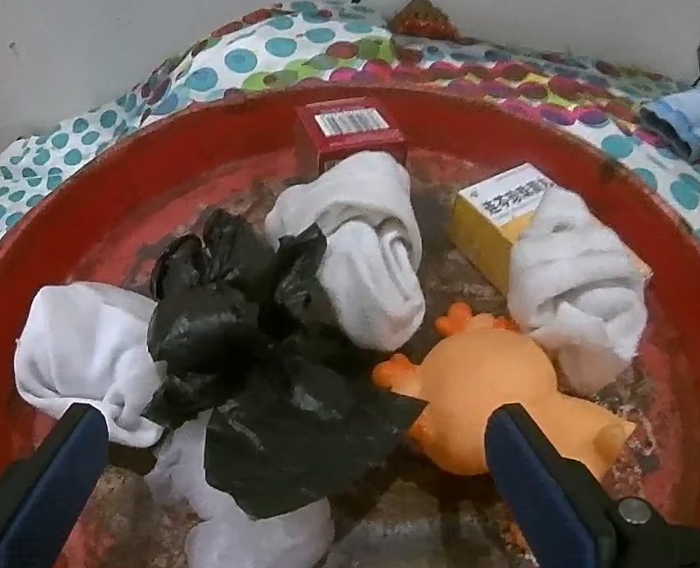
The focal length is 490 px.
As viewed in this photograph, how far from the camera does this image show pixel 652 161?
0.299 m

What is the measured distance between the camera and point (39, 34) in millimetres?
464

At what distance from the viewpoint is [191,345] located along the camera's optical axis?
0.119 m

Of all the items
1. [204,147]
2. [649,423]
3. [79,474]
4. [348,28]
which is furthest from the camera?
[348,28]

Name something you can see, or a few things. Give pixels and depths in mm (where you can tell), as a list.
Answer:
- crumpled bag (267, 361): 137 mm
- rolled sock (363, 242): 164 mm
- box (351, 127): 221 mm
- duck toy (506, 393)

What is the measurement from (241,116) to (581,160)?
0.191m

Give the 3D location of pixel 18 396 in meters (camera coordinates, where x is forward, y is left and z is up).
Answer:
(0.162, 0.133, -0.047)

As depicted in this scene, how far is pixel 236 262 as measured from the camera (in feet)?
0.551

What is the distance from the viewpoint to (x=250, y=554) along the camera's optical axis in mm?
103

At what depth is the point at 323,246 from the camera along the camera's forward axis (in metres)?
0.154

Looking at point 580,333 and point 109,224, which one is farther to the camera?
point 109,224

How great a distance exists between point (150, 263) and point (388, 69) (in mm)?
251

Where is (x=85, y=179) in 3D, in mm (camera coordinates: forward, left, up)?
(209, 127, 51)

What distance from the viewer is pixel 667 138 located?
0.327 metres

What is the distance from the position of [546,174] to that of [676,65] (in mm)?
346

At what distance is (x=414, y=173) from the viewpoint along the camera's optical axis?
27.5 cm

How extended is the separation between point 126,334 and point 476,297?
0.147 metres

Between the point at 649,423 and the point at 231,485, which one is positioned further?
the point at 649,423
